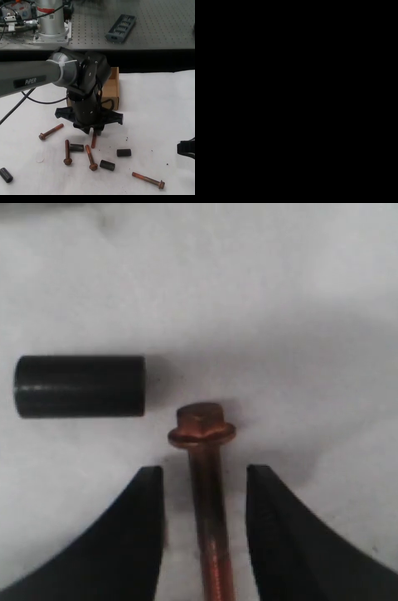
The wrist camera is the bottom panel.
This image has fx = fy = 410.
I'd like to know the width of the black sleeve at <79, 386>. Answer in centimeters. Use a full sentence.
Width-wise, the black sleeve at <79, 386> comes in at 1.9 centimeters.
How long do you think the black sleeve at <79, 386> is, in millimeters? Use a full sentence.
The true length of the black sleeve at <79, 386>, not its pixel size, is 38 millimeters.
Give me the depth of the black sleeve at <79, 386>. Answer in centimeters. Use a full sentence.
Along the camera's viewing axis, the black sleeve at <79, 386> is 12.3 centimeters out.
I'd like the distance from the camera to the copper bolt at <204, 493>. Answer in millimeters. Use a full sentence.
The distance between the lens and the copper bolt at <204, 493> is 132 millimeters.
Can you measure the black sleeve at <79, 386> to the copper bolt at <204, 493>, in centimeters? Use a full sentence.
The direct distance between the black sleeve at <79, 386> and the copper bolt at <204, 493> works out to 5.2 centimeters.
